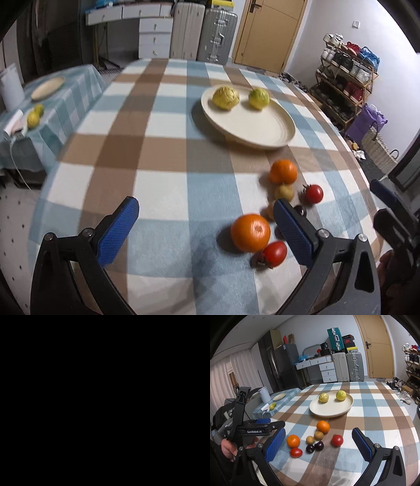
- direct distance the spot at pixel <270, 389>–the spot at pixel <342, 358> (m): 2.78
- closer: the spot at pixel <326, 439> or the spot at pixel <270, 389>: spot at pixel <326, 439>
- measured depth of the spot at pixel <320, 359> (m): 1.65
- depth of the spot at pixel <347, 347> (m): 1.38
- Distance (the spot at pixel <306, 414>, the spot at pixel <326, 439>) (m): 0.17
